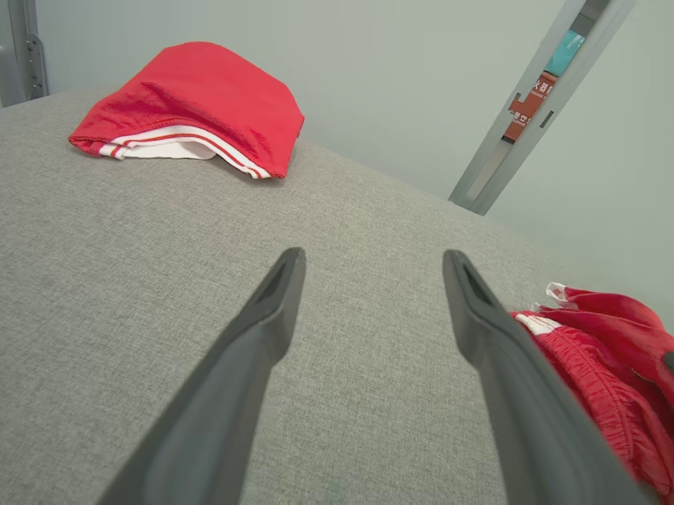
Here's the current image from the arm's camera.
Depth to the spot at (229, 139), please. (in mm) 329 millimetres.
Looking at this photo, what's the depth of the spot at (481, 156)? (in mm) 697 millimetres.
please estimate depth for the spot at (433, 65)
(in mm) 616 millimetres.
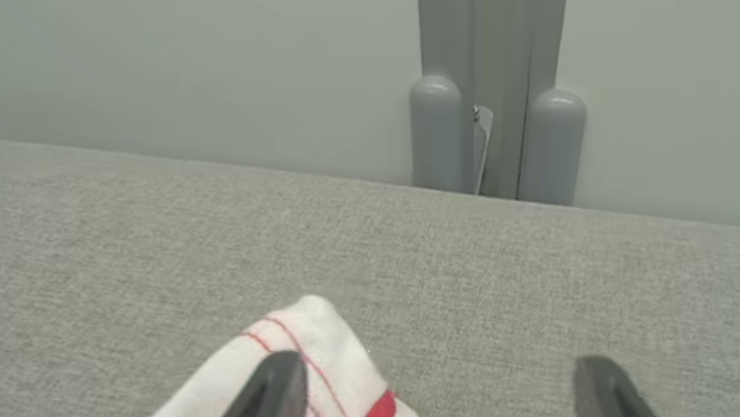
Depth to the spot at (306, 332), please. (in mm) 143 millimetres.
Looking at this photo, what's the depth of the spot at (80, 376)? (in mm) 182 millimetres.
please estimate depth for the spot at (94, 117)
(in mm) 627 millimetres.
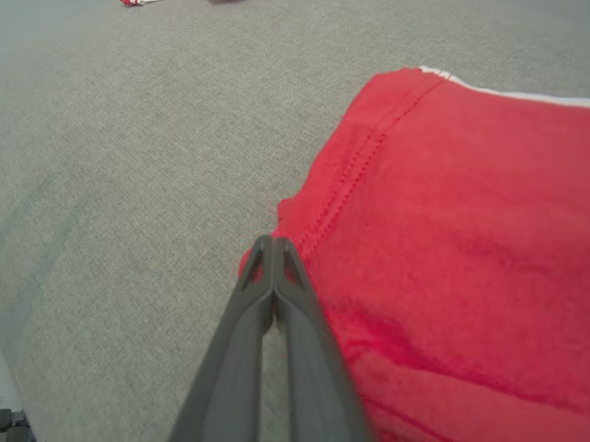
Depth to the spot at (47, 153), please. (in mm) 207 millimetres.
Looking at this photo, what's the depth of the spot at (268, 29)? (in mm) 255 millimetres.
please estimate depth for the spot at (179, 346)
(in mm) 128 millimetres.
